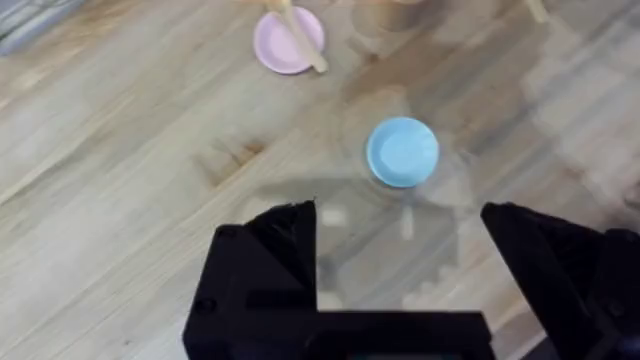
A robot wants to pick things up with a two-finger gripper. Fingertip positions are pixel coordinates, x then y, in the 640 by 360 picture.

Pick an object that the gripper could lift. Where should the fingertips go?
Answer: [[376, 122], [424, 186]]

